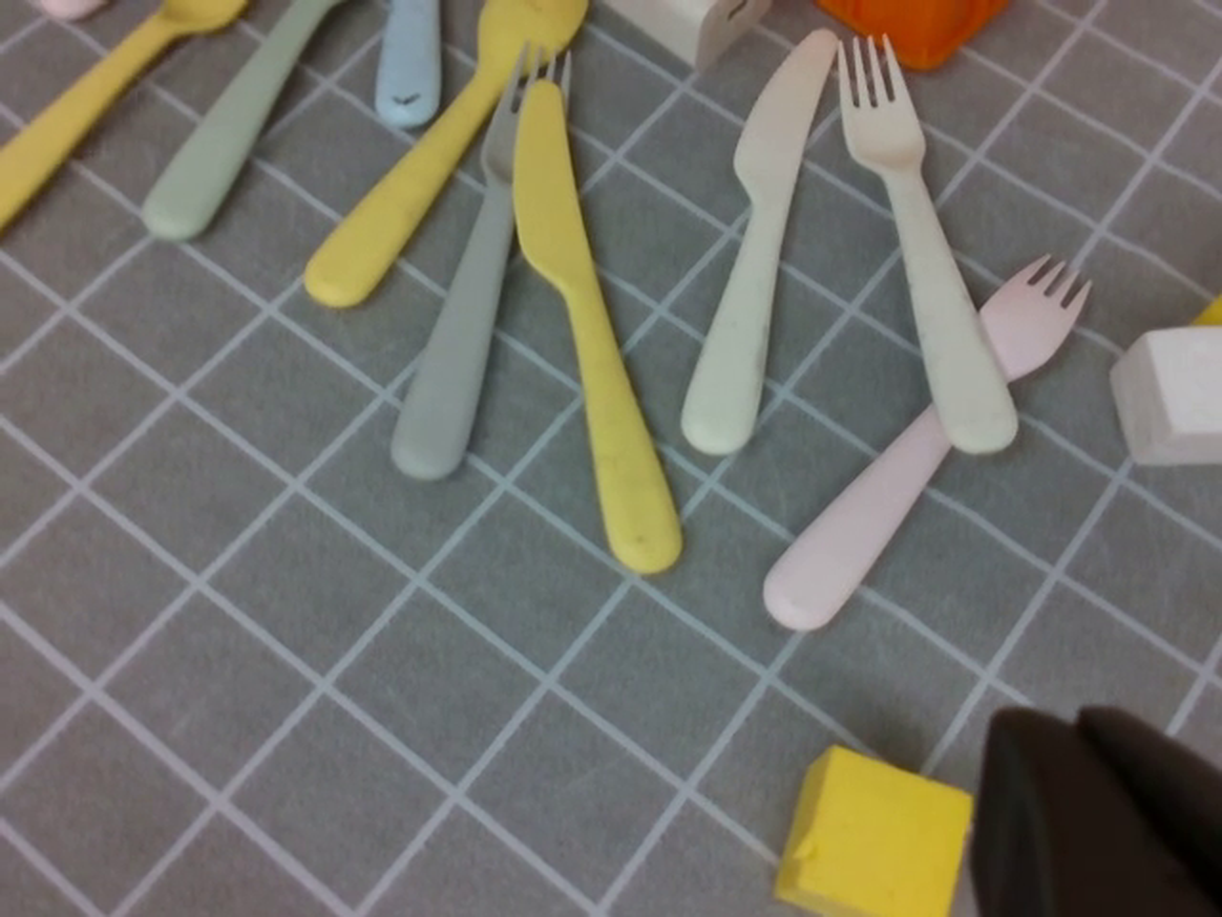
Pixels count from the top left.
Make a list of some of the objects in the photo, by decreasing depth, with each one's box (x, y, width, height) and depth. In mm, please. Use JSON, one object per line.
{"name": "white fork", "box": [838, 36, 180, 419], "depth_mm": 391}
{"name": "yellow spoon", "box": [0, 0, 248, 231], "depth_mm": 373}
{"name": "green plastic utensil", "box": [141, 0, 203, 241], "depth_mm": 370}
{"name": "yellow spoon", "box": [304, 0, 284, 308], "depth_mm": 363}
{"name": "pink fork", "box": [764, 256, 326, 374], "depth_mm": 357}
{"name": "white knife", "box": [682, 29, 156, 426], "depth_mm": 345}
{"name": "white fork", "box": [391, 46, 151, 434], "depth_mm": 338}
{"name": "white block", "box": [1111, 327, 111, 137], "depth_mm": 332}
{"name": "yellow knife", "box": [514, 80, 168, 495], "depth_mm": 328}
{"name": "yellow block", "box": [775, 747, 197, 170], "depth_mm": 272}

